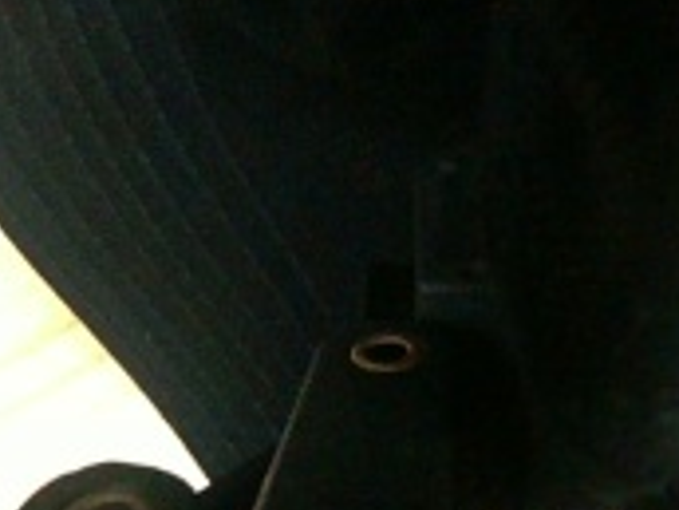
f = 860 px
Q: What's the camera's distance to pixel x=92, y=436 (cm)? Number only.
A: 22.2
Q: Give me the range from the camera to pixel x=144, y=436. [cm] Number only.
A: 22.1
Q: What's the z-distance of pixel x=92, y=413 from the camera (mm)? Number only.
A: 221
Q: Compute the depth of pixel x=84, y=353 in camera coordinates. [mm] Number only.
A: 219
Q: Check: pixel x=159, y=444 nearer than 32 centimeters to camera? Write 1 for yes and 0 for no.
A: 1
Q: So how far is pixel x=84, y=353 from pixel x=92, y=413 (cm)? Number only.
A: 1.5
